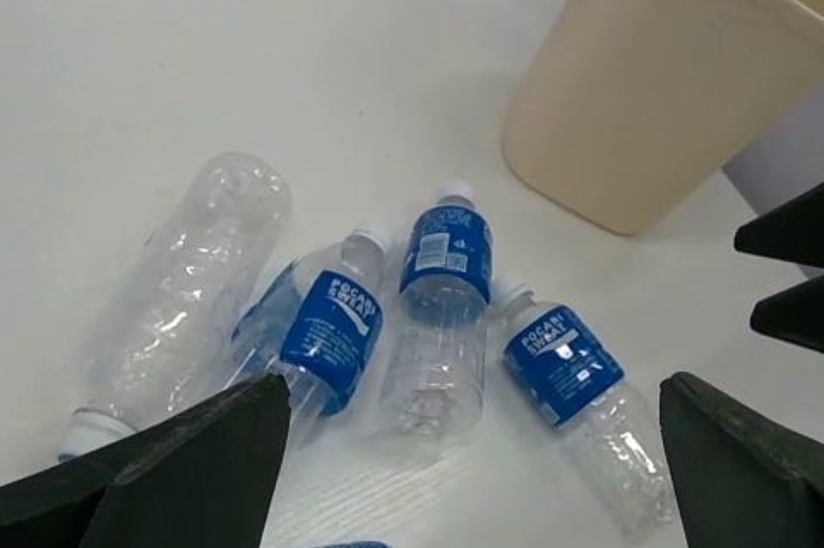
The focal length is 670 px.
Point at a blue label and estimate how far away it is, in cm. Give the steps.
Location: (557, 358)
Endpoints: (530, 324), (589, 401)
Apparent size = sqrt((589 - 530)^2 + (401 - 324)^2) = 97 px
Physical size ≈ 6.8 cm
Distance from the camera = focal length * physical size / apparent size = 670 * 6.8 / 97 = 47.0 cm
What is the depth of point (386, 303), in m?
0.485
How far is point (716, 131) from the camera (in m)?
0.541
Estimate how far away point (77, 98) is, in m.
0.455
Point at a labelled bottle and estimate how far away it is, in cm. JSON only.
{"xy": [432, 393], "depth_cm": 40.9}
